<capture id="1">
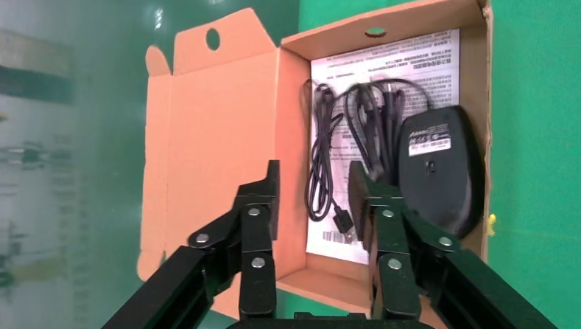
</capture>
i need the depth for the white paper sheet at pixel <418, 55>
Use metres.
~0.263 m
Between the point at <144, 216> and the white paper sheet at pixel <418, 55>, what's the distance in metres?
~0.437 m
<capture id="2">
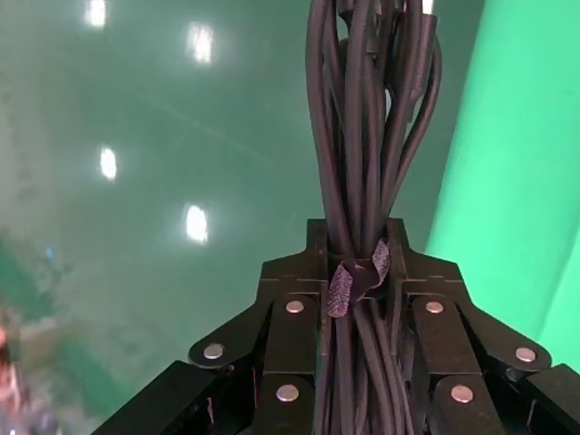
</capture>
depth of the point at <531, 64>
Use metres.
~0.378 m
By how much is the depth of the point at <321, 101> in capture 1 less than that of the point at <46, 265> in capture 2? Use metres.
0.888 m
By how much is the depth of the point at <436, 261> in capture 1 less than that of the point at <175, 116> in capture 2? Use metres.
0.593 m
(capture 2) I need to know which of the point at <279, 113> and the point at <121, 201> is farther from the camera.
the point at <121, 201>
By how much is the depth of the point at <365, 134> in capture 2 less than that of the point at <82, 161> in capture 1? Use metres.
0.519 m
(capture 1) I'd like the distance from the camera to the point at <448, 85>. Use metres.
~0.248 m
